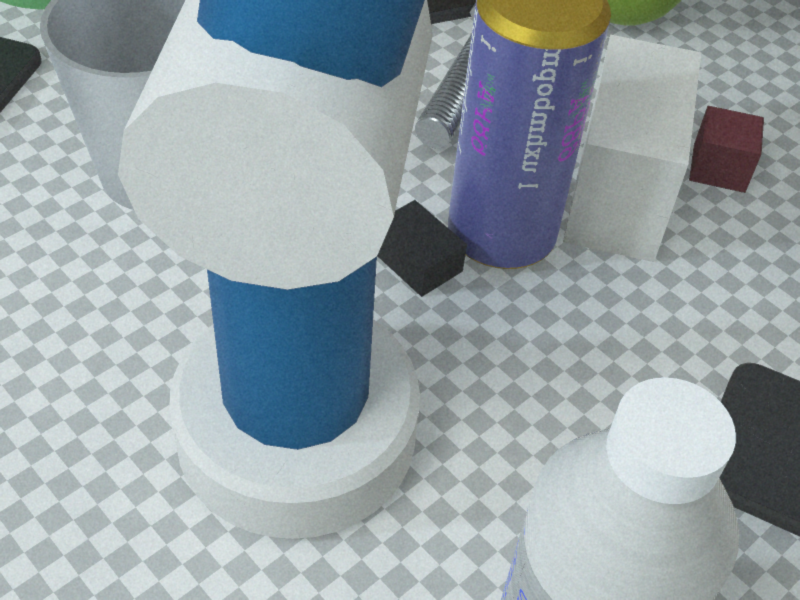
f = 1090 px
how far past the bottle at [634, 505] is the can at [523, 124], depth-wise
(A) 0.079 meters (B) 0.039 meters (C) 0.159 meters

(C)

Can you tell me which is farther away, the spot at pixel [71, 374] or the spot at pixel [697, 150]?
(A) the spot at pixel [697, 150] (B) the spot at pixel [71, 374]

(A)

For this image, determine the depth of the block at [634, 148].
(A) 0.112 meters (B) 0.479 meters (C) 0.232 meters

(B)

